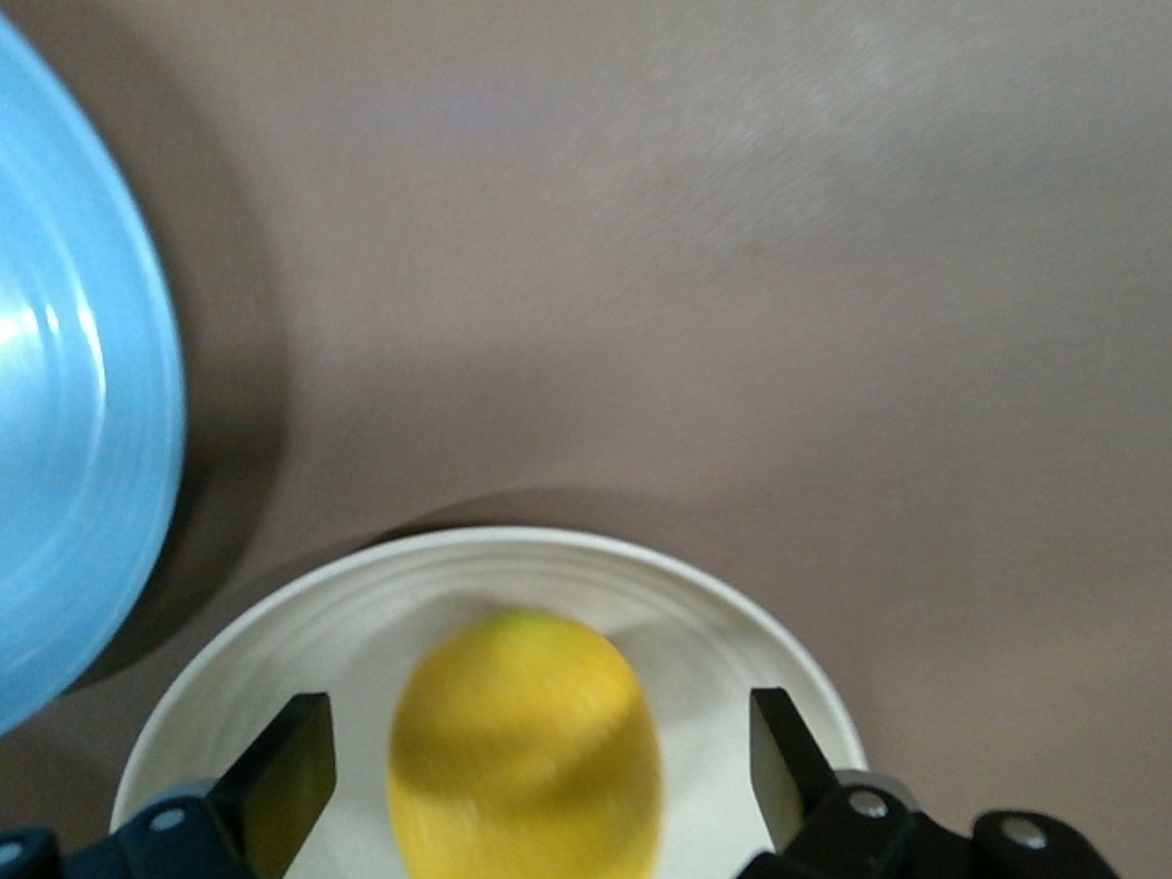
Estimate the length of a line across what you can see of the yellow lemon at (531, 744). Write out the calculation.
True span: about 6.4 cm
Endpoints: (390, 744), (658, 744)
Span in pixels = 658 - 390 = 268 px
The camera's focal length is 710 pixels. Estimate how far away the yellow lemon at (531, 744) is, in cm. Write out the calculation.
Distance from the camera = focal length * true span / span in pixels = 710 * 6.4 / 268 = 17.0 cm
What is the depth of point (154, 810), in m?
0.103
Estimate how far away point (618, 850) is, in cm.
15.9
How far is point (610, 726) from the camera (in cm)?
16.3
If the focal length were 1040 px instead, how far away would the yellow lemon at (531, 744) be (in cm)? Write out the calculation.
Distance from the camera = focal length * true span / span in pixels = 1040 * 6.4 / 268 = 24.8 cm
